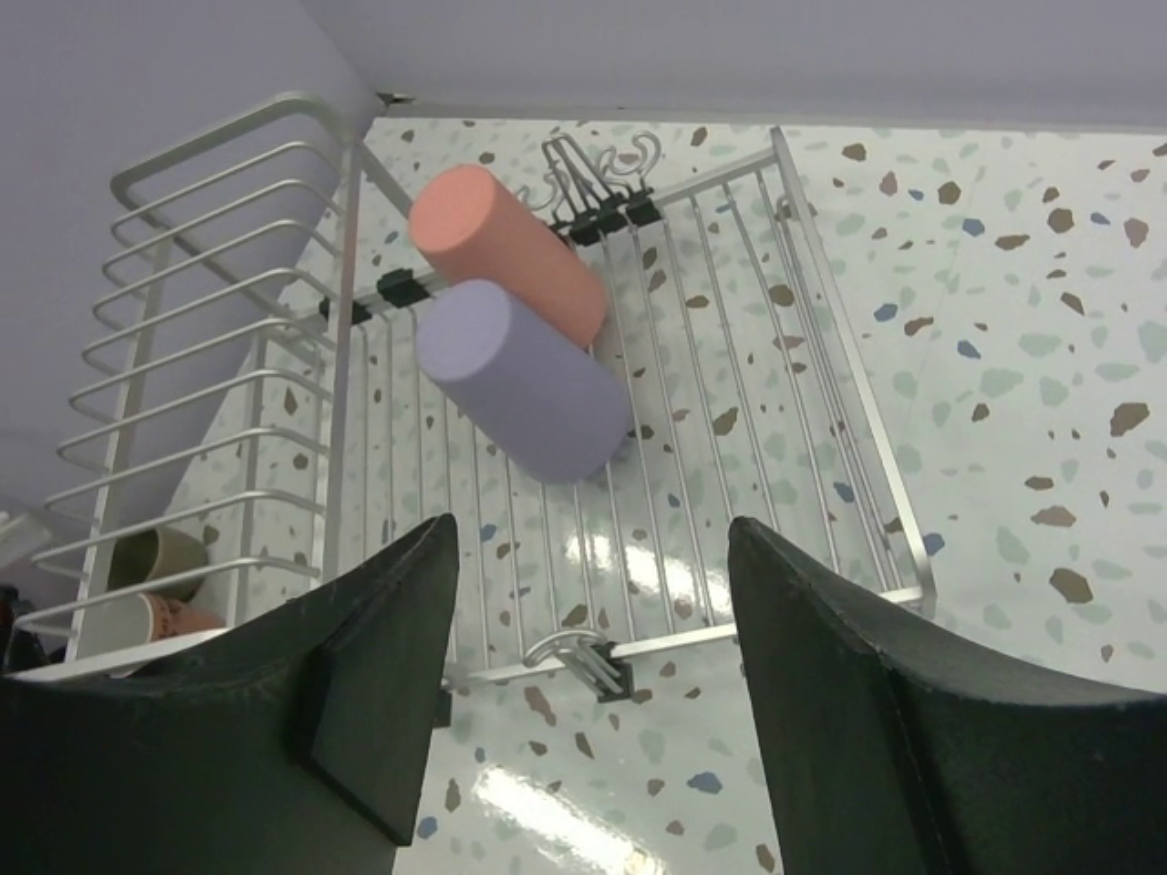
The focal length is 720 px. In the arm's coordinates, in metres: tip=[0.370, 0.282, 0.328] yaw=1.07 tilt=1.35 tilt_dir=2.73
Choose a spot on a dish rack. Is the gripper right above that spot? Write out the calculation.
Dish rack: at (334, 445)
Where the gripper would land: (797, 704)
Error right in the image ≈ -0.171 m
Error up in the image ≈ 0.097 m
Image right, in the arm's axes = (cos(yaw), sin(yaw)) = (cos(1.07), sin(1.07)) = (0.480, 0.877)
Image up, in the arm's axes = (-sin(yaw), cos(yaw)) = (-0.877, 0.480)
Move = error right · image right + error up · image up = -0.171 · (0.480, 0.877) + 0.097 · (-0.877, 0.480) = (-0.167, -0.103) m
Target = tip + move = (0.370, 0.282) + (-0.167, -0.103) = (0.203, 0.179) m
Length of the move = √((-0.167)² + (-0.103)²) = 0.196 m
Lined up (within 0.02 m)? 0.196 ≥ 0.02, so no
